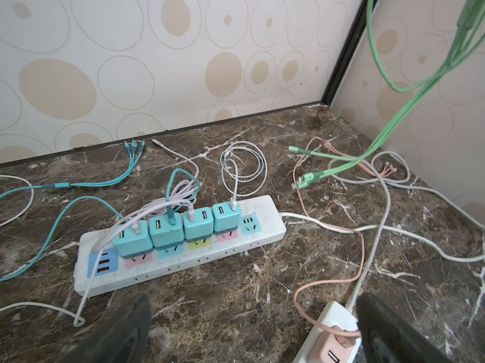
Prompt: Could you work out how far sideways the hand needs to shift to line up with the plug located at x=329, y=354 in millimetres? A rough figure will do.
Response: It comes to 81 millimetres right.

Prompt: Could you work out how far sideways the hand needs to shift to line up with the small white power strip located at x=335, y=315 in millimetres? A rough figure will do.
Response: It comes to 115 millimetres right.

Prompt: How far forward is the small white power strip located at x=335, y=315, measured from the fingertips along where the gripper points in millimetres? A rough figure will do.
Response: 118 millimetres.

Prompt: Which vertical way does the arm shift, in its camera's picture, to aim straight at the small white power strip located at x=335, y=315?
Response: Down.

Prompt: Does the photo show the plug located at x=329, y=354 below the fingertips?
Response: Yes.

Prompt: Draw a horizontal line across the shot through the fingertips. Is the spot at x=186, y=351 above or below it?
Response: The spot at x=186, y=351 appears below the fingertips in the shot.

